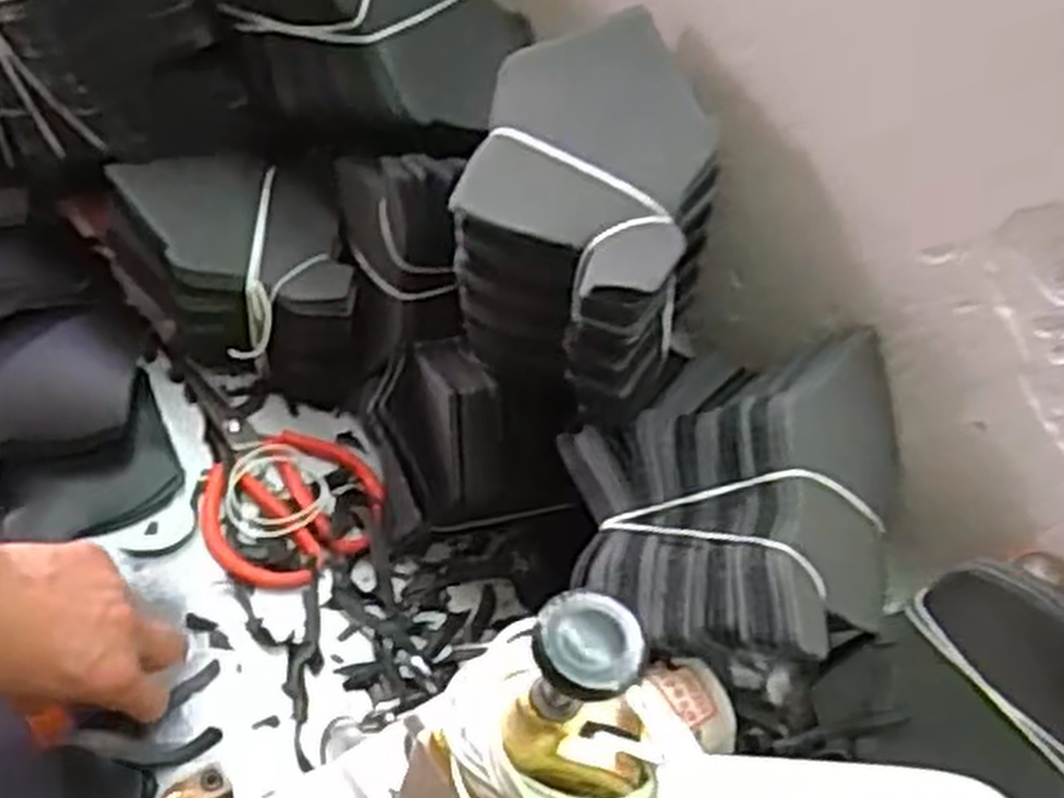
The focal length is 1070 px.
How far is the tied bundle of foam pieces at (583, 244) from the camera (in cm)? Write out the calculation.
Opposite edges: (641, 9), (525, 391)
Real size ≈ 19.0 cm
Size in the image = √((641 - 525)² + (391 - 9)²) = 399 px
Distance from the camera = focal length · real size / size in the image = 1070 · 19.0 / 399 = 51.0 cm
